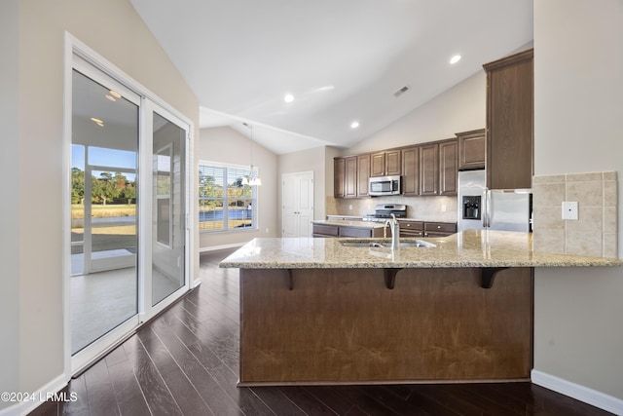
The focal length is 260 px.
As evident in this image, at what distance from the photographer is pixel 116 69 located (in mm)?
2133

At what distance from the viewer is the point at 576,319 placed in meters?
1.59

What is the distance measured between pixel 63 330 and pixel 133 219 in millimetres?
1126

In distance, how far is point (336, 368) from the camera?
1.76 metres

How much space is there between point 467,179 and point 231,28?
4016 millimetres

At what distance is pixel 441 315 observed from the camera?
1770 mm

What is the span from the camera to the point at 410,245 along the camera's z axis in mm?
2240

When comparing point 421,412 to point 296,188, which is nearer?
point 421,412

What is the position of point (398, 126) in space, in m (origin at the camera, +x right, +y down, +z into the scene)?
(1.94, -1.82, 5.86)

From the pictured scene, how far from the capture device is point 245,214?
751cm

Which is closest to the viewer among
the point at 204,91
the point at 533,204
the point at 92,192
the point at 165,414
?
the point at 165,414

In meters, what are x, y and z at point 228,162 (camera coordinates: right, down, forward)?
(-2.21, -1.22, 7.00)

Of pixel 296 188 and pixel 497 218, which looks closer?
pixel 497 218

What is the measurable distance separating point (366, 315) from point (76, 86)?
2695 millimetres

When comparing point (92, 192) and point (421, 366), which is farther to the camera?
point (92, 192)

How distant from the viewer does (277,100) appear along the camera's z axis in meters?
4.32

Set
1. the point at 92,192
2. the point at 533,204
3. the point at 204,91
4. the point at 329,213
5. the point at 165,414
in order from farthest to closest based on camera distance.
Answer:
1. the point at 329,213
2. the point at 204,91
3. the point at 92,192
4. the point at 533,204
5. the point at 165,414

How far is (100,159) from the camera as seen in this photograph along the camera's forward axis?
7.69 ft

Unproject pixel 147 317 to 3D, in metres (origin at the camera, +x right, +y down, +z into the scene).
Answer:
(-1.64, 1.09, 2.63)

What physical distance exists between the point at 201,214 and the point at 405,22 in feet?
18.7

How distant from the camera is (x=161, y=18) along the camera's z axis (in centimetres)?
250

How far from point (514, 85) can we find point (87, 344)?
3.82m

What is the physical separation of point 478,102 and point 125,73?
5270 millimetres
